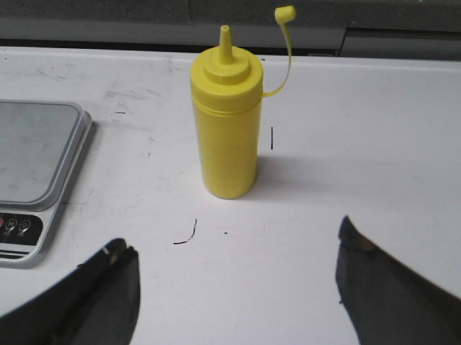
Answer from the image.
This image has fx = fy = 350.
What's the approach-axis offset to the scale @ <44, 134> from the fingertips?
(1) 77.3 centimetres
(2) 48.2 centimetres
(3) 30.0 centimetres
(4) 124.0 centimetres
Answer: 3
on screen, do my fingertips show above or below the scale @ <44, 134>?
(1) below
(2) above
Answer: 1
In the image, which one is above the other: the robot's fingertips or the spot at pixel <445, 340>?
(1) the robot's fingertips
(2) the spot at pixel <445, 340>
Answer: 1
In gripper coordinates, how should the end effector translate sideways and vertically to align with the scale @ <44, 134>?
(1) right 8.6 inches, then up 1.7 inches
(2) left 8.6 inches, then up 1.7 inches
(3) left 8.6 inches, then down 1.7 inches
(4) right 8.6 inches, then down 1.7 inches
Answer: 3
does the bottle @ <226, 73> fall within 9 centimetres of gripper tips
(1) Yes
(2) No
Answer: 2
